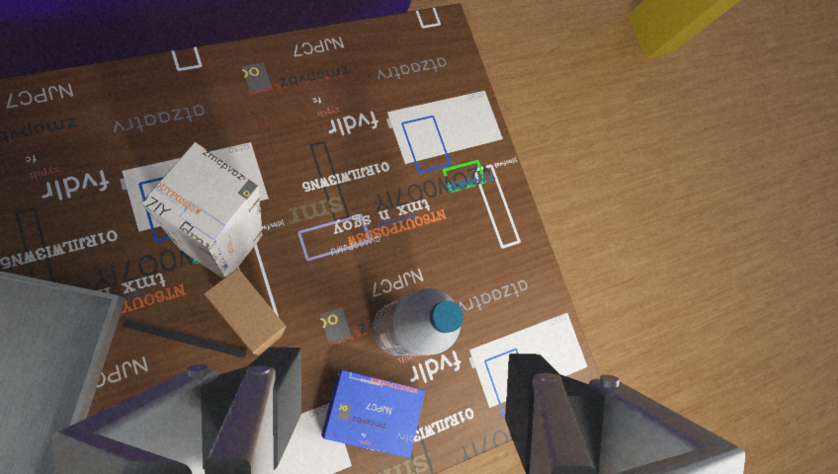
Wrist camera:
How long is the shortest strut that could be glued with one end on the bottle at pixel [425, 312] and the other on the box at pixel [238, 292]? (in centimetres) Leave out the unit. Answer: 11.5
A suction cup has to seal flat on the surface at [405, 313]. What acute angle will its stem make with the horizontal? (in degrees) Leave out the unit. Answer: 27
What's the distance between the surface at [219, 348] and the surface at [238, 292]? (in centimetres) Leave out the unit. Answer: 23.8
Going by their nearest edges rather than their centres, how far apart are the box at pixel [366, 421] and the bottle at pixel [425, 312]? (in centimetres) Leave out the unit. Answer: 3.4
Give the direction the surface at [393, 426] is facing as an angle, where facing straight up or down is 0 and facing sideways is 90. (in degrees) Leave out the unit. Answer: 0
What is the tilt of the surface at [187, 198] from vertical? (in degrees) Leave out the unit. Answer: 90
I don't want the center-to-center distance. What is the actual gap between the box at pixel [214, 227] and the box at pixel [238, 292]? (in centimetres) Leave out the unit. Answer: 3.2
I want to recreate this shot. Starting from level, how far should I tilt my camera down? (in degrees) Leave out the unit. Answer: 71
